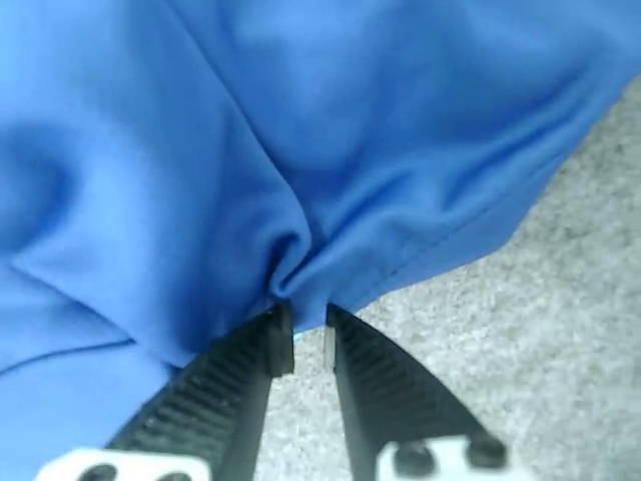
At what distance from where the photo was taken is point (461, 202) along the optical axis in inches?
4.25

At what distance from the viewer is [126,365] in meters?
0.089

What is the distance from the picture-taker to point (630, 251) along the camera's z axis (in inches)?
5.57

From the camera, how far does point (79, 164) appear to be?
0.206ft

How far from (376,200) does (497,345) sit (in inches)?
3.12

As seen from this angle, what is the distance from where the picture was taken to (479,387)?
0.161m

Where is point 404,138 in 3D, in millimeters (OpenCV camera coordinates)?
(20, -24, 107)

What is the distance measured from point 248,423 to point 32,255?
0.172 ft

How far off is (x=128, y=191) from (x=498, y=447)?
7.4cm

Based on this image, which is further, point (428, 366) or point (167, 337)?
point (428, 366)

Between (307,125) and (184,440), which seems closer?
(184,440)

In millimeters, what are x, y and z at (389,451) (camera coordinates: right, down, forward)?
(12, 35, 76)

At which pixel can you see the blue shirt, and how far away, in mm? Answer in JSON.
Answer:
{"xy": [250, 150], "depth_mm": 97}

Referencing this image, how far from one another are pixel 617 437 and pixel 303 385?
0.124 meters

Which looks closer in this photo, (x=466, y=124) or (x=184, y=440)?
(x=184, y=440)

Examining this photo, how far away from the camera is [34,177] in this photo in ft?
0.198

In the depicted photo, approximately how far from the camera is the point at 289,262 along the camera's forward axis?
10.9 centimetres

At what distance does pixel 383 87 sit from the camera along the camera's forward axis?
10.1 cm
